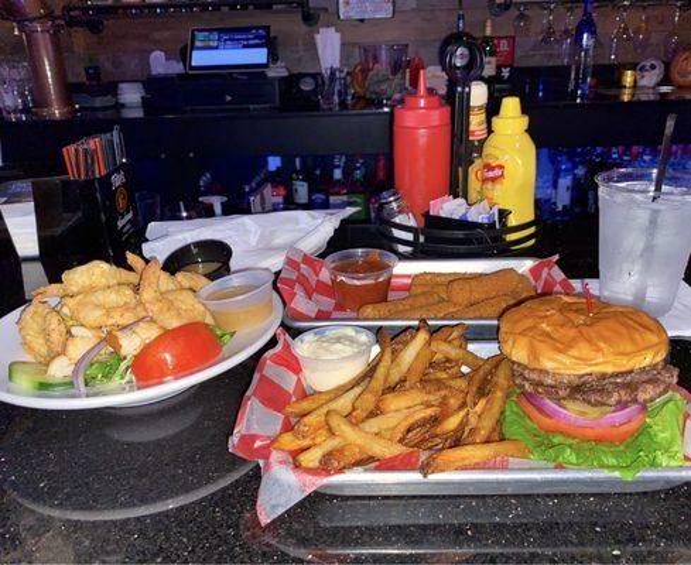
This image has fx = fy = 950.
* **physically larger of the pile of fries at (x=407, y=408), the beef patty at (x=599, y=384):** pile of fries
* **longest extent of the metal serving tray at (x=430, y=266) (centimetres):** 25.9
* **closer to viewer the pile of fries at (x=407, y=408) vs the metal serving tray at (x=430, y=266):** pile of fries
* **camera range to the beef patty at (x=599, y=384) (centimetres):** 67.3
